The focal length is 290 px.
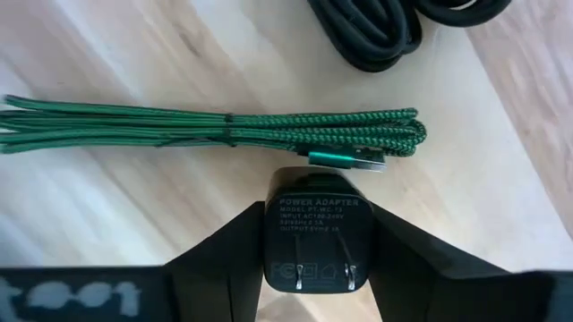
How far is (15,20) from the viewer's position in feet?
0.381

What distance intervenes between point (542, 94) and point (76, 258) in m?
0.233

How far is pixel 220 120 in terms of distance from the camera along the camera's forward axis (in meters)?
0.114

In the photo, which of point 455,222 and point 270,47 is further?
point 455,222

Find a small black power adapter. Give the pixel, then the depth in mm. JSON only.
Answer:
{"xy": [315, 224], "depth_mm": 84}

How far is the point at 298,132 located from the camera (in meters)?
0.107

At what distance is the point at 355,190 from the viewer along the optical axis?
8.6 centimetres

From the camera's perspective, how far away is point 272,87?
0.409 feet

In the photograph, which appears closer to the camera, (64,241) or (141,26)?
(141,26)

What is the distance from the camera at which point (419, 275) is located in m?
0.067

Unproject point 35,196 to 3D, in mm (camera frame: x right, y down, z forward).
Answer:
(-119, 15, 135)

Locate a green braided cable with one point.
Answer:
(225,130)

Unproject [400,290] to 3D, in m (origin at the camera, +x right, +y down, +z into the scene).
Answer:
(0.030, 0.033, 0.076)

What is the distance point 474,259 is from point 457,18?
3.34 inches

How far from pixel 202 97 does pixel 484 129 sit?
0.127 metres

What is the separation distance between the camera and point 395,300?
7.9 centimetres

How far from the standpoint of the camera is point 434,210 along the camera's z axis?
141mm

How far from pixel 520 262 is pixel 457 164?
6.7 centimetres
